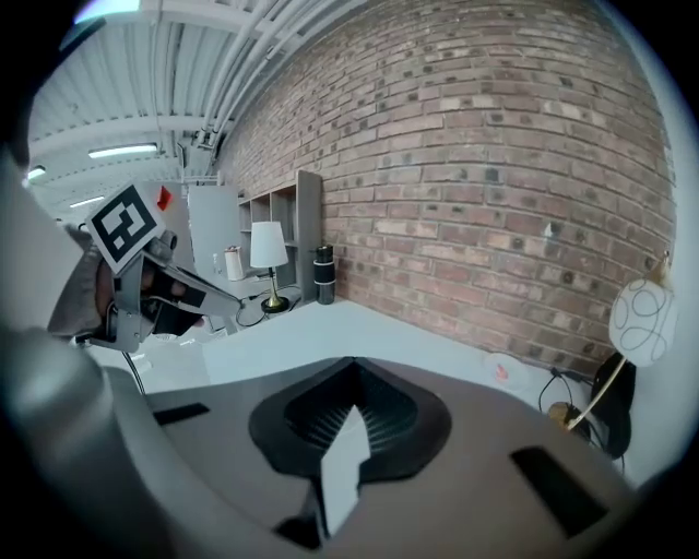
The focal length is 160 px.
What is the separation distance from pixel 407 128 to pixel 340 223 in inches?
17.56

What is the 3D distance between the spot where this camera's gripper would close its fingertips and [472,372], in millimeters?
463

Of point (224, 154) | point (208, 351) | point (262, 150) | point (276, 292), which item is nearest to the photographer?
point (208, 351)

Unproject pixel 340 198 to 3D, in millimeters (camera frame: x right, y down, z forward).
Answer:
(-62, -345, 665)

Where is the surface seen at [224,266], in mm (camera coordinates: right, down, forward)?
(-962, -88, 1038)

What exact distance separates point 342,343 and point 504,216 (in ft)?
1.93

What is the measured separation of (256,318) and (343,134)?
0.85m

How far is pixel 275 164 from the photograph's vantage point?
0.94 m

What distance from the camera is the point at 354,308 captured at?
70.3 centimetres

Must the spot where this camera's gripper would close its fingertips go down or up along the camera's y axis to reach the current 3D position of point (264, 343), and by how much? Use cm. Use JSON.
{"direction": "down", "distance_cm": 14.7}

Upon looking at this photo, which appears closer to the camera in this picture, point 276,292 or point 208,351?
point 208,351

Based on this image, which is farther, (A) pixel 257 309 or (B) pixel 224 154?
(B) pixel 224 154

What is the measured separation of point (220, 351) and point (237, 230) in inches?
58.49

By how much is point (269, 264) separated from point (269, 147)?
3.389ft

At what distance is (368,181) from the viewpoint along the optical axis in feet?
1.85

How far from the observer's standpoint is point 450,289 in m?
0.47

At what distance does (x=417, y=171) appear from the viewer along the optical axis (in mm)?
449

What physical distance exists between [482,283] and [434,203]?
0.904 ft

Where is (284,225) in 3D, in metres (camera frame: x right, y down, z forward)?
(-0.397, -0.303, 0.872)

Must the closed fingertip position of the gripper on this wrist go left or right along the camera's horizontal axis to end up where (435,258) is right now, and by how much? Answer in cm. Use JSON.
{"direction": "right", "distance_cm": 25.9}

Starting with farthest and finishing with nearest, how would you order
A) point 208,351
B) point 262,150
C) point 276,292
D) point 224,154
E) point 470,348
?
point 224,154 → point 262,150 → point 276,292 → point 470,348 → point 208,351

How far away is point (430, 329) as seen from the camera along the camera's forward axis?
1.783 ft

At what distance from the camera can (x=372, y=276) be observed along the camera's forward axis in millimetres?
654

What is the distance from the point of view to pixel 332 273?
2.248 feet

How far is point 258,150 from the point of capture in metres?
1.07

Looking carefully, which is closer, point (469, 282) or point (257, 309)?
point (469, 282)

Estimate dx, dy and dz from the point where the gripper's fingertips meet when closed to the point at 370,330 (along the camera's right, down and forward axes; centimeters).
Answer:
(6.3, 12.6, 45.2)
